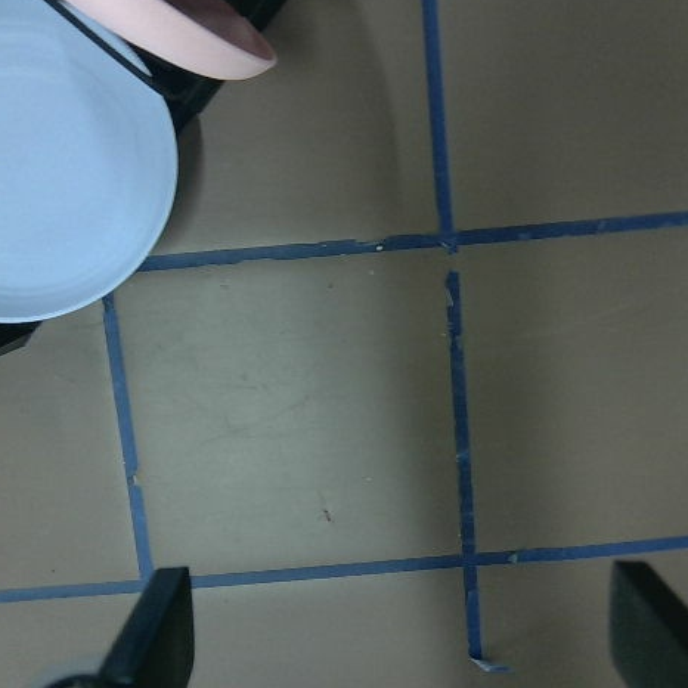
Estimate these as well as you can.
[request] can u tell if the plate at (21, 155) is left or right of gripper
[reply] left
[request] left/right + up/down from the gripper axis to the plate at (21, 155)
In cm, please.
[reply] left by 22.4 / up by 14.2
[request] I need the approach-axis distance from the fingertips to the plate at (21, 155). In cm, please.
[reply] 30.2
